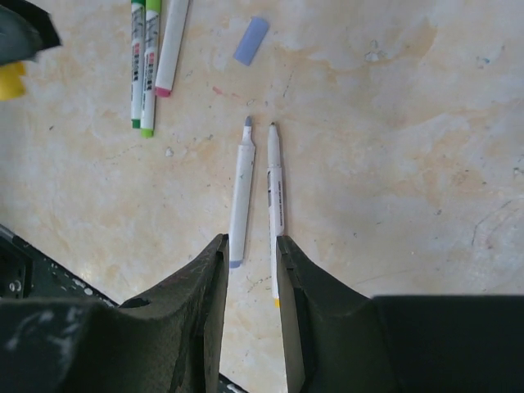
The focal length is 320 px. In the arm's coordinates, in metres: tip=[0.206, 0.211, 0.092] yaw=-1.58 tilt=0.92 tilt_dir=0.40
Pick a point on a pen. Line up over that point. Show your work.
Pen: pixel (275, 190)
Where the gripper would land: (308, 223)
Offset right in the image ~ -0.020 m
Offset up in the image ~ 0.022 m
Image right, in the arm's axes = (cos(yaw), sin(yaw)) = (cos(-1.58), sin(-1.58)) = (-0.009, -1.000)
Image up, in the arm's axes = (-sin(yaw), cos(yaw)) = (1.000, -0.009)
Move = offset right * image right + offset up * image up = -0.020 * (-0.009, -1.000) + 0.022 * (1.000, -0.009) = (0.022, 0.020) m
Goal = tip + move = (0.206, 0.211) + (0.022, 0.020) = (0.228, 0.231) m
Distance to move = sqrt(0.022**2 + 0.020**2) = 0.030 m
Lined up to begin with (within 0.02 m)? 0.030 >= 0.02, so no
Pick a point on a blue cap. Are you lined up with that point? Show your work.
Blue cap: pixel (257, 29)
Where the gripper would land: (308, 223)
Offset right in the image ~ -0.033 m
Offset up in the image ~ 0.132 m
Image right, in the arm's axes = (cos(yaw), sin(yaw)) = (cos(-1.58), sin(-1.58)) = (-0.009, -1.000)
Image up, in the arm's axes = (-sin(yaw), cos(yaw)) = (1.000, -0.009)
Move = offset right * image right + offset up * image up = -0.033 * (-0.009, -1.000) + 0.132 * (1.000, -0.009) = (0.132, 0.032) m
Goal = tip + move = (0.206, 0.211) + (0.132, 0.032) = (0.338, 0.243) m
Distance to move = sqrt(0.132**2 + 0.032**2) = 0.136 m
Lined up (within 0.02 m)? 0.136 >= 0.02, so no
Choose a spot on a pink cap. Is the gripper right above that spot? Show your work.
Pink cap: pixel (160, 92)
Where the gripper would land: (308, 223)
Offset right in the image ~ -0.121 m
Offset up in the image ~ 0.099 m
Image right, in the arm's axes = (cos(yaw), sin(yaw)) = (cos(-1.58), sin(-1.58)) = (-0.009, -1.000)
Image up, in the arm's axes = (-sin(yaw), cos(yaw)) = (1.000, -0.009)
Move = offset right * image right + offset up * image up = -0.121 * (-0.009, -1.000) + 0.099 * (1.000, -0.009) = (0.100, 0.120) m
Goal = tip + move = (0.206, 0.211) + (0.100, 0.120) = (0.306, 0.331) m
Distance to move = sqrt(0.100**2 + 0.120**2) = 0.156 m
Lined up (within 0.02 m)? 0.156 >= 0.02, so no
